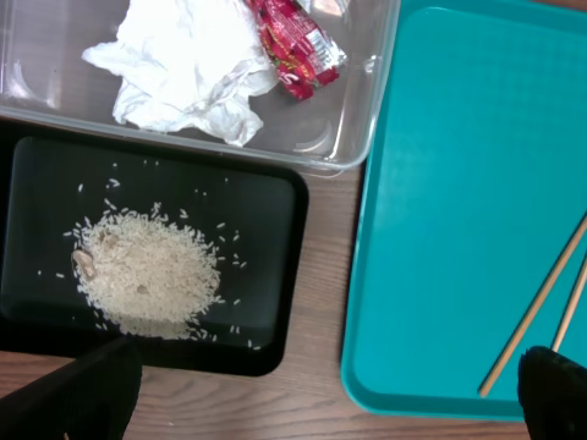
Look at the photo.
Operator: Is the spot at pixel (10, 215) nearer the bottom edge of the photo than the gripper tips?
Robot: No
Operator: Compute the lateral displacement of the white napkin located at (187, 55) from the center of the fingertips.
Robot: 121 millimetres to the left
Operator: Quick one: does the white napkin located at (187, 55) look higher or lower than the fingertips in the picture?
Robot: Higher
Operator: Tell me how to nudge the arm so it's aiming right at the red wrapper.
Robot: 21 millimetres to the left and 50 millimetres up
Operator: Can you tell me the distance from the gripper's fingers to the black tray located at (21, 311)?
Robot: Roughly 391 millimetres
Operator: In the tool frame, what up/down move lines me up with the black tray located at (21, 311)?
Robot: 160 millimetres down
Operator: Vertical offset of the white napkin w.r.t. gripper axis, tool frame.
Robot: 51 millimetres up
